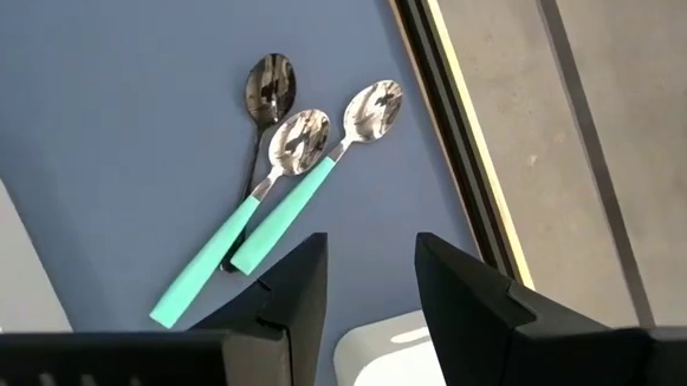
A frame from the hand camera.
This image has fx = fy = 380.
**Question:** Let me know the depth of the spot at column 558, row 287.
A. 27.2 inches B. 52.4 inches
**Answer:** B

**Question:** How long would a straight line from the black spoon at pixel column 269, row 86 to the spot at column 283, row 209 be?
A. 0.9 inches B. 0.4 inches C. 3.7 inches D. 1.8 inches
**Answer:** C

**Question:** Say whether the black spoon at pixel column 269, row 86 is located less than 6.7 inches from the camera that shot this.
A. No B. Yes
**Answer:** A

